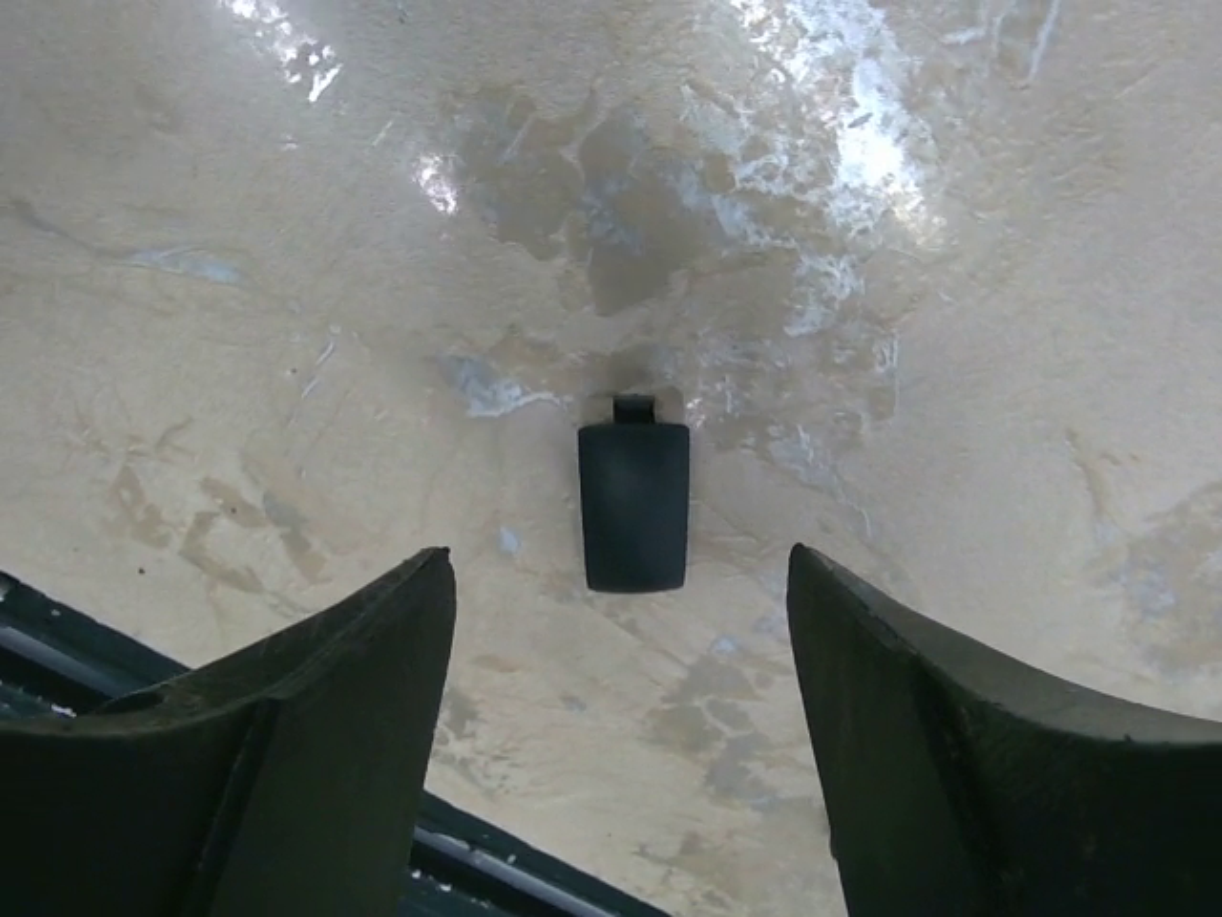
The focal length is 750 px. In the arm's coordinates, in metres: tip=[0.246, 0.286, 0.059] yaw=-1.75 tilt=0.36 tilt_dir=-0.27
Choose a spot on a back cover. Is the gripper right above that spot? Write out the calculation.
Back cover: at (634, 501)
Spot straight below the gripper: (615, 465)
Offset right in the image ≈ 0.004 m
Offset up in the image ≈ -0.010 m
Image right, in the arm's axes = (cos(yaw), sin(yaw)) = (cos(-1.75), sin(-1.75)) = (-0.178, -0.984)
Image up, in the arm's axes = (-sin(yaw), cos(yaw)) = (0.984, -0.178)
Move = offset right × image right + offset up × image up = 0.004 × (-0.178, -0.984) + (-0.010) × (0.984, -0.178) = (-0.011, -0.002) m
Target = tip + move = (0.246, 0.286) + (-0.011, -0.002) = (0.235, 0.284) m
Distance to move = √((-0.011)² + (-0.002)²) = 0.011 m
Lined up (within 0.02 m)? 0.011 < 0.02, so yes
